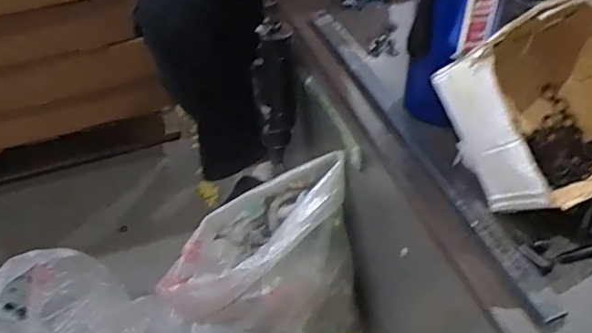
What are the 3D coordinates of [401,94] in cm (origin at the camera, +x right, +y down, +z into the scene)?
(11.2, -7.6, 58.5)

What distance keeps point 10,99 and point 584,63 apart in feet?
3.67

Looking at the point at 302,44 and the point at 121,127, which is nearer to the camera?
the point at 302,44

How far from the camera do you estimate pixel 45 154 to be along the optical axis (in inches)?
53.10

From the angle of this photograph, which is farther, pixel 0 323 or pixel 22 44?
pixel 22 44

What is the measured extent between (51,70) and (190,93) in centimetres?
43.9

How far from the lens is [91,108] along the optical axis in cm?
130.6

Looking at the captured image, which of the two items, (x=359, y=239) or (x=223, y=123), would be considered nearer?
(x=359, y=239)

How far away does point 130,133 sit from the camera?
1.41 meters

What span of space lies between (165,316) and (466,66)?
30.94 inches

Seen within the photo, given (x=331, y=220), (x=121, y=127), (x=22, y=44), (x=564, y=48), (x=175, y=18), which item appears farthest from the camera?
(x=121, y=127)

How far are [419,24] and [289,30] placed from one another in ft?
0.76

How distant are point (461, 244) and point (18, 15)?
981mm

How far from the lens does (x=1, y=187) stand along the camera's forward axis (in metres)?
1.36

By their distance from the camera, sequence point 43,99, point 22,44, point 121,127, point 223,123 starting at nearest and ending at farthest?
point 223,123, point 22,44, point 43,99, point 121,127

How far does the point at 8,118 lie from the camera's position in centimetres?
123.0

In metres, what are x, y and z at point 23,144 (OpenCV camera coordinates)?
(-0.621, -0.050, 1.299)

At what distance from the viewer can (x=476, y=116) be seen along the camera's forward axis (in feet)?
1.44

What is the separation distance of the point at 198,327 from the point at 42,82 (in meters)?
0.63

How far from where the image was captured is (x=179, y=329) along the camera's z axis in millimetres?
1036

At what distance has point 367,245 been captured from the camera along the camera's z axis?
685 millimetres

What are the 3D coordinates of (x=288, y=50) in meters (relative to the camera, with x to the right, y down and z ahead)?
(-0.009, -0.144, 0.694)

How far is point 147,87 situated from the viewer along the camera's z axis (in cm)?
133.5
